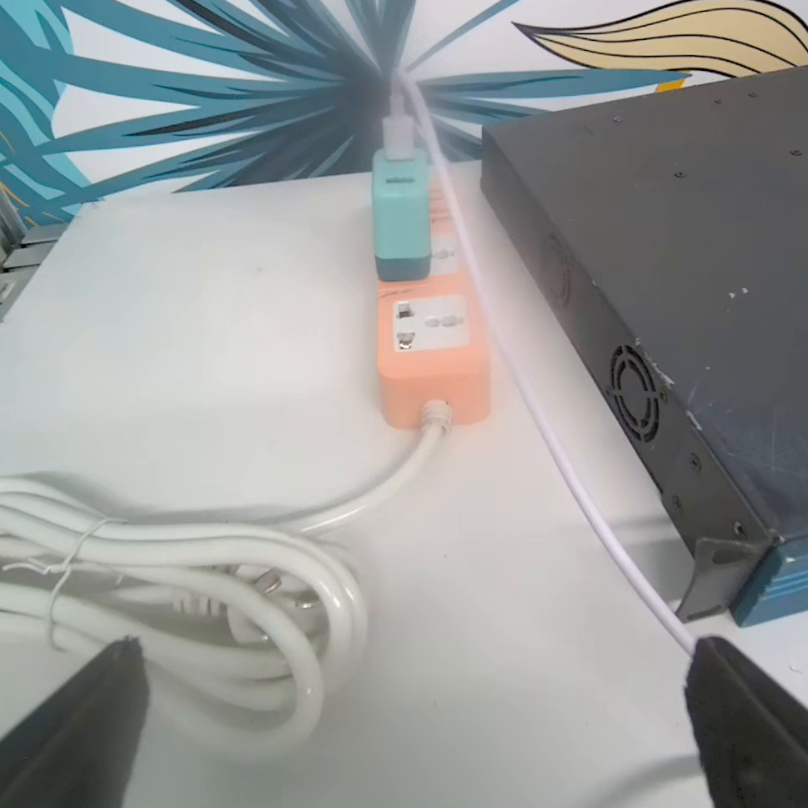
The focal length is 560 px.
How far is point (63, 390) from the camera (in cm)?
28.7
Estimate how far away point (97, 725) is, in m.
0.08
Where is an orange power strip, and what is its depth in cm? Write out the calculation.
Pixel: (429, 313)
Edges: (378, 310), (477, 301)
Size in the image = sqrt((477 - 378)^2 + (310 - 301)^2) = 99 px
Real size ≈ 4.6 cm
Depth = focal length * real size / size in the image = 560 * 4.6 / 99 = 26.0 cm
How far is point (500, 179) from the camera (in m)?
0.34
